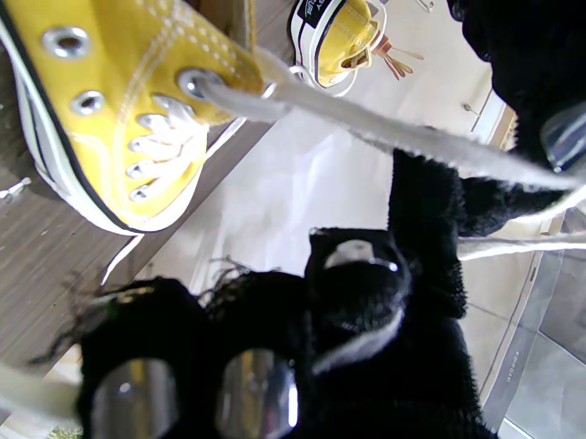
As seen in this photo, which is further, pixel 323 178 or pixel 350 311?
pixel 323 178

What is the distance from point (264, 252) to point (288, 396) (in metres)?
0.426

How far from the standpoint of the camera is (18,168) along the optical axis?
0.143 m

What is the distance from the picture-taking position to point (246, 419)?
6.7 centimetres

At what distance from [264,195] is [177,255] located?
0.494ft

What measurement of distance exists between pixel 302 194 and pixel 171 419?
1.510 feet

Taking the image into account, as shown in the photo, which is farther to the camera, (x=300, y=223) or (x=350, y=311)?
(x=300, y=223)

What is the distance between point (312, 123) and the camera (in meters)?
0.532

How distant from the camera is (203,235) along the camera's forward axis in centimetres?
47.5

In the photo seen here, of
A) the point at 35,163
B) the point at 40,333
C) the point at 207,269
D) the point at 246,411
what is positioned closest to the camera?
the point at 246,411

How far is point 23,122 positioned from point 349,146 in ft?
1.532

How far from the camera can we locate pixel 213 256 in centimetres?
47.6

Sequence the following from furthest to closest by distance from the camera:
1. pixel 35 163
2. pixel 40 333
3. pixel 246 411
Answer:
pixel 40 333 > pixel 35 163 > pixel 246 411

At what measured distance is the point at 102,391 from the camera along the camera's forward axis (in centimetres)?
7.1

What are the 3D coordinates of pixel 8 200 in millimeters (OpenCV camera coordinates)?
(-129, -9, 153)

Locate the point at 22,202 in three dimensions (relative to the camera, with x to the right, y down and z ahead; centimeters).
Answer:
(-12.9, -0.8, 16.1)

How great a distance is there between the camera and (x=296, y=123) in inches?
20.70

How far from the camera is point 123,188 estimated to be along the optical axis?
0.440ft

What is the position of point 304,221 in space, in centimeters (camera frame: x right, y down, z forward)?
(1.8, 0.4, 51.6)

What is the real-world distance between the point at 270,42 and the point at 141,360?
27.5cm

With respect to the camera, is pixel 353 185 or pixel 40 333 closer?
pixel 40 333

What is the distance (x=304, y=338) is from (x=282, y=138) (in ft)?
1.542

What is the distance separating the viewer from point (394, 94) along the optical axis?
574 millimetres
